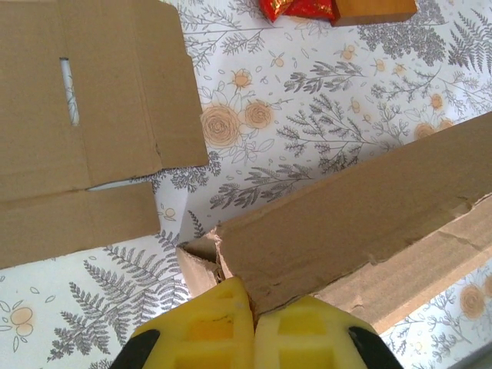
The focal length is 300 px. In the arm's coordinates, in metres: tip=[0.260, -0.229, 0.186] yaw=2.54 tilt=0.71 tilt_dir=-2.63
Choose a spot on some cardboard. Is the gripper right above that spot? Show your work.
Cardboard: at (350, 11)
Where the gripper would land: (183, 260)
Gap right in the image ≈ 0.174 m
Gap up in the image ≈ 0.263 m
Image right, in the arm's axes = (cos(yaw), sin(yaw)) = (cos(2.54), sin(2.54)) = (-0.824, 0.566)
Image up, in the arm's axes = (-sin(yaw), cos(yaw)) = (-0.566, -0.824)
Move = gap right × image right + gap up × image up = 0.174 × (-0.824, 0.566) + 0.263 × (-0.566, -0.824) = (-0.292, -0.118) m
New position = tip + move = (0.260, -0.229) + (-0.292, -0.118) = (-0.032, -0.347) m
Length of the move = √((-0.292)² + (-0.118)²) = 0.315 m
Lined up (within 0.02 m)? 0.315 ≥ 0.02, so no
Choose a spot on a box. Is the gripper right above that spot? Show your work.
Box: at (374, 238)
Where the gripper would land: (183, 260)
Gap right in the image ≈ 0.034 m
Gap up in the image ≈ 0.017 m
Image right, in the arm's axes = (cos(yaw), sin(yaw)) = (cos(2.54), sin(2.54)) = (-0.824, 0.566)
Image up, in the arm's axes = (-sin(yaw), cos(yaw)) = (-0.566, -0.824)
Move = gap right × image right + gap up × image up = 0.034 × (-0.824, 0.566) + 0.017 × (-0.566, -0.824) = (-0.038, 0.005) m
New position = tip + move = (0.260, -0.229) + (-0.038, 0.005) = (0.222, -0.224) m
Length of the move = √((-0.038)² + 0.005²) = 0.038 m
Lined up (within 0.02 m)? 0.038 ≥ 0.02, so no
